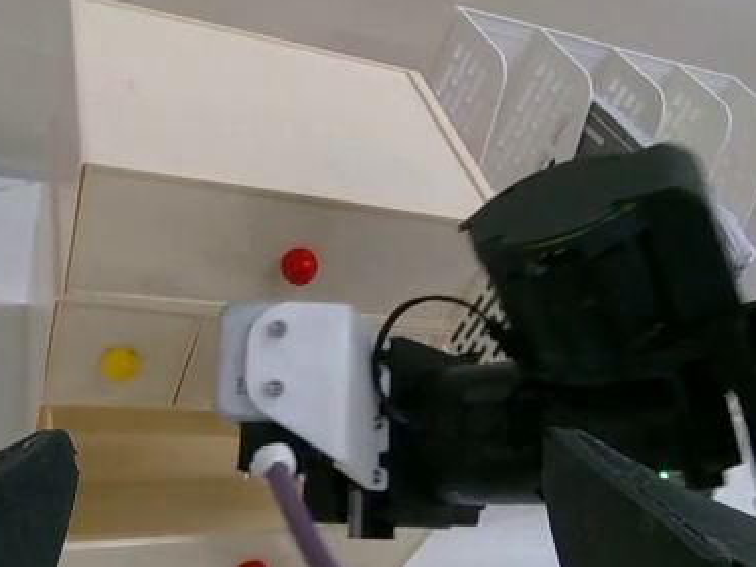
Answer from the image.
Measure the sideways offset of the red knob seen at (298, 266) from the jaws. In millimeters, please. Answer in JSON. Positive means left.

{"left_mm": 11}

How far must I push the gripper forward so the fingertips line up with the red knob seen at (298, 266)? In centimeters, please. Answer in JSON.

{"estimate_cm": 20.8}

